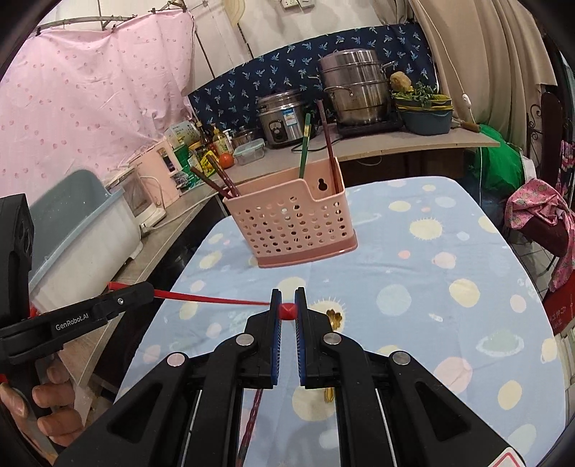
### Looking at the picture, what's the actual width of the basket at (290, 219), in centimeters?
17.9 cm

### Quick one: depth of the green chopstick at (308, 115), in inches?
11.8 in

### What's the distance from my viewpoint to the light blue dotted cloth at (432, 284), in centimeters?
25.3 cm

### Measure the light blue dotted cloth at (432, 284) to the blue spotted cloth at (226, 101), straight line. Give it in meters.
1.375 m

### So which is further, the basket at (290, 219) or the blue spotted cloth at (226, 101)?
The blue spotted cloth

